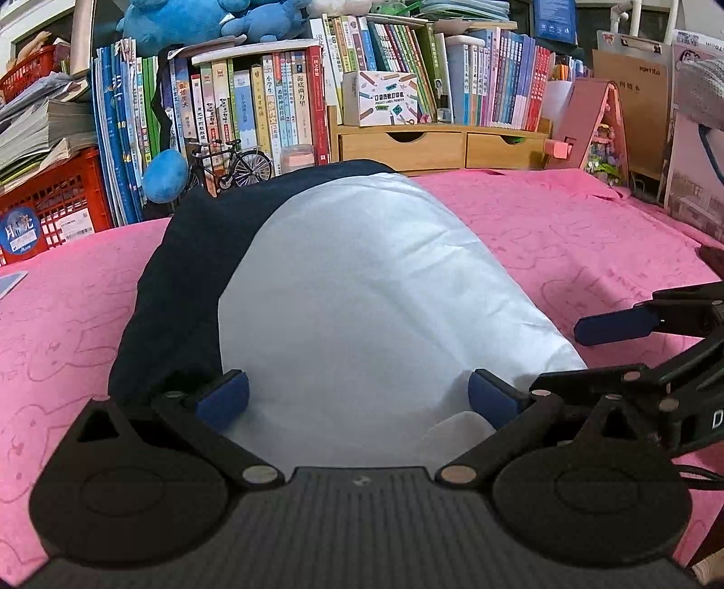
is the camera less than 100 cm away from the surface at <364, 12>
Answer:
yes
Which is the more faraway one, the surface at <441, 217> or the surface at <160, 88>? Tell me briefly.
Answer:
Probably the surface at <160, 88>.
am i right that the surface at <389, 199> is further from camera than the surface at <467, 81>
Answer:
no
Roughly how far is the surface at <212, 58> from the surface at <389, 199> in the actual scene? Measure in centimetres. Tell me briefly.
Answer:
Approximately 39.9 cm.
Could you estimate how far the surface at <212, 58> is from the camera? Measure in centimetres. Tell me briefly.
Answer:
36.8 cm, roughly.
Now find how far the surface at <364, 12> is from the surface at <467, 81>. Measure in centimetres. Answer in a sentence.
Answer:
It's about 22.6 cm.
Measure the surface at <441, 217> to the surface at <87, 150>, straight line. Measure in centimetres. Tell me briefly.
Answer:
About 46.1 cm.
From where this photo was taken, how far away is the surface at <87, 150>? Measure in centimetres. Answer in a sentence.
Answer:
It's roughly 31.6 cm from the lens.
